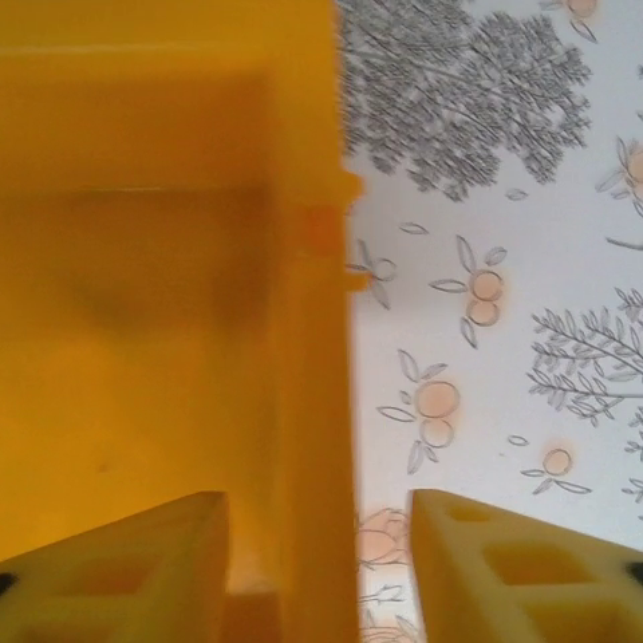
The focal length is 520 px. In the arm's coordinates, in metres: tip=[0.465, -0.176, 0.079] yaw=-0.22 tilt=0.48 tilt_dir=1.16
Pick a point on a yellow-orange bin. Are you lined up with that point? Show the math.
Yellow-orange bin: pixel (115, 193)
Going straight down, the gripper lands at: (319, 513)
Gap right in the picture ≈ -0.051 m
Gap up in the picture ≈ 0.072 m
Picture right, in the arm's axes = (cos(yaw), sin(yaw)) = (cos(-0.22), sin(-0.22)) = (0.976, -0.218)
Picture up, in the arm's axes = (-sin(yaw), cos(yaw)) = (0.218, 0.976)
Move = gap right × picture right + gap up × picture up = -0.051 × (0.976, -0.218) + 0.072 × (0.218, 0.976) = (-0.034, 0.081) m
Target = tip + move = (0.465, -0.176) + (-0.034, 0.081) = (0.431, -0.095) m
Distance to move = √((-0.034)² + 0.081²) = 0.088 m
Lined up (within 0.02 m)? 0.088 ≥ 0.02, so no
